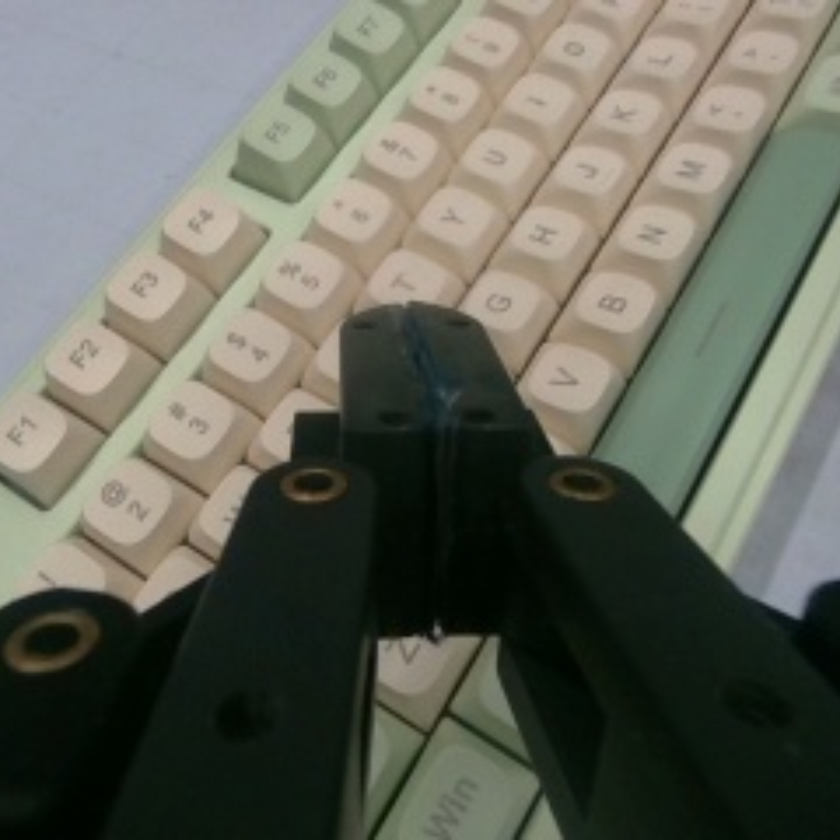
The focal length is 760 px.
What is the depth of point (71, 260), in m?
0.22
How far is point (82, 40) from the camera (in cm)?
26.8
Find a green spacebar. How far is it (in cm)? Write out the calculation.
Position in the image: (680, 397)
Edges: (687, 282), (770, 328)
Apparent span = √((770 − 687)² + (328 − 282)²) = 95 px
Physical span ≈ 1.7 cm
Depth = focal length × physical span / apparent span = 760 × 1.7 / 95 = 13.6 cm
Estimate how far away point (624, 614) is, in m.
0.06
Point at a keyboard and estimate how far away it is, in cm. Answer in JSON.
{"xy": [607, 173], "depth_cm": 15.9}
